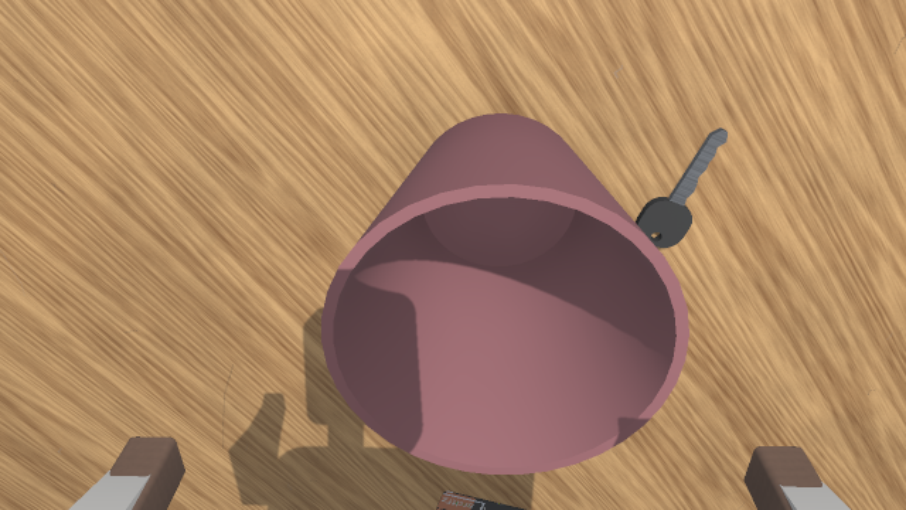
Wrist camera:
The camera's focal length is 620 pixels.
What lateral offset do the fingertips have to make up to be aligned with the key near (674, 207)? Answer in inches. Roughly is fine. Approximately 3 inches to the right.
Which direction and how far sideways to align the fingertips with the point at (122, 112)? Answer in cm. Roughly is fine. Something like 12 centimeters to the left.
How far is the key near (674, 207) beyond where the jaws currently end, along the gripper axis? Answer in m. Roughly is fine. Close to 0.13 meters.
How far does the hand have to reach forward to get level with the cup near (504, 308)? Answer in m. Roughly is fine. Roughly 0.11 meters.
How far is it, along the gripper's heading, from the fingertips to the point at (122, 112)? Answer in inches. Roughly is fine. Around 5 inches to go.
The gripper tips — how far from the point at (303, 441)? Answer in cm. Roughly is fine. Distance is 22 centimeters.
